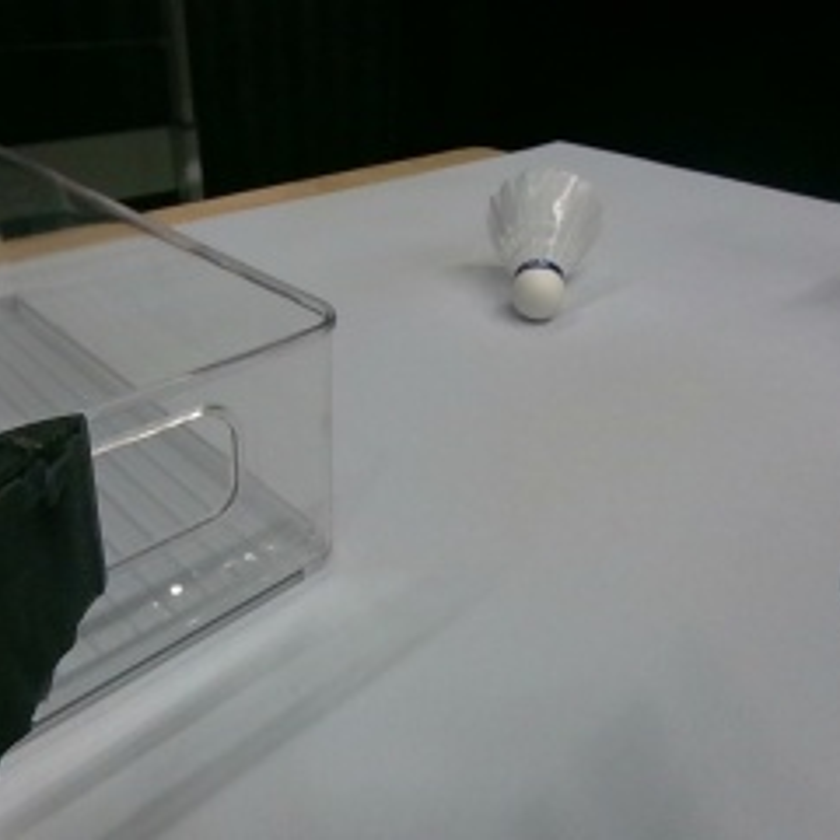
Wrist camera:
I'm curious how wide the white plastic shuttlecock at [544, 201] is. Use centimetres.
About 4.9cm, judging by the image.

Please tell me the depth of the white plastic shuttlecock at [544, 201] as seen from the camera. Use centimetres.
I'd say 38.9cm.

